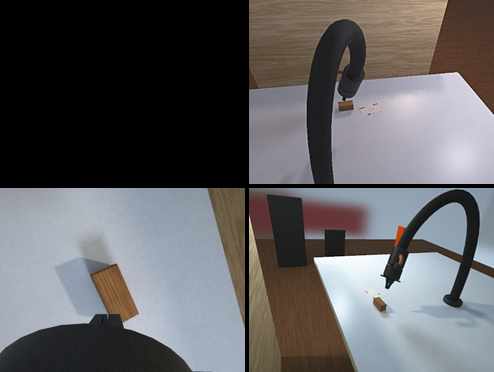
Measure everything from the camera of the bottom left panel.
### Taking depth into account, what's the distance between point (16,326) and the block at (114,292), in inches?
It's about 4.5 inches.

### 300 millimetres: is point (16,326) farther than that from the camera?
no

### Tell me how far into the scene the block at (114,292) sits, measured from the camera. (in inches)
Roughly 6.6 inches from the viewpoint.

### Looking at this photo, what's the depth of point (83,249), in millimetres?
189 millimetres from the camera.

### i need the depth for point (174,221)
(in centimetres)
I'd say 22.0 centimetres.

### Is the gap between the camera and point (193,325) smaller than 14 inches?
yes

